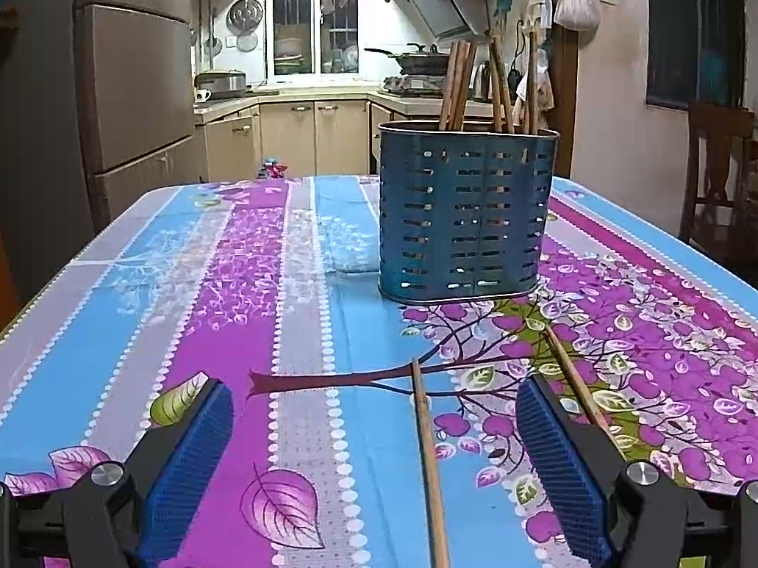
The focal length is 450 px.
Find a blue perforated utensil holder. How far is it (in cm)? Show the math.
Position in the image: (462, 224)
Edges: (381, 210), (546, 214)
Size in the image = √((546 − 381)² + (214 − 210)²) = 165 px
Actual size ≈ 13.6 cm
Depth = focal length × actual size ÷ size in the image = 450 × 13.6 ÷ 165 = 37.1 cm
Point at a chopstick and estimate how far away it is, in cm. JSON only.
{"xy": [437, 539], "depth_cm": 17.0}
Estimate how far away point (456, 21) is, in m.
2.30
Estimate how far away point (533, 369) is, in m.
0.29
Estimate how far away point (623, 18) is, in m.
1.36
